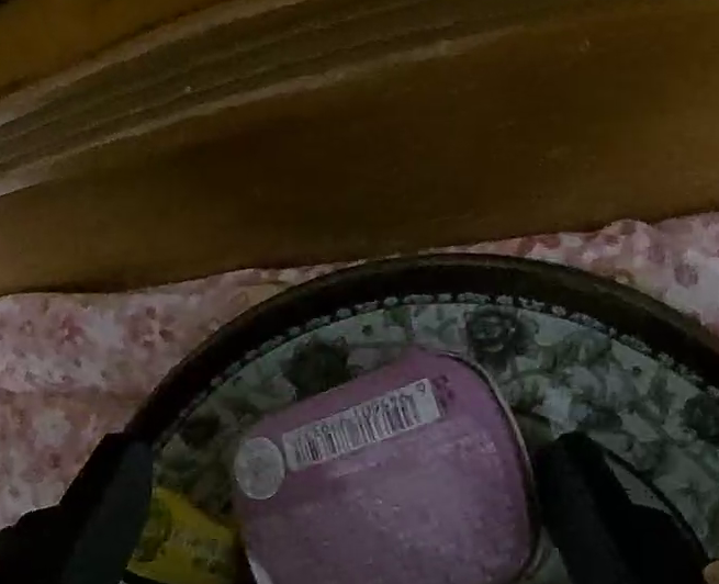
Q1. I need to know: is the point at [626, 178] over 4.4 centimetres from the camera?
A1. Yes.

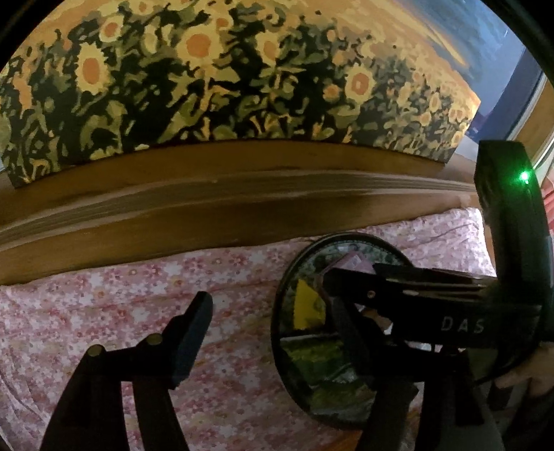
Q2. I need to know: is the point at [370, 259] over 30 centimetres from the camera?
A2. No.

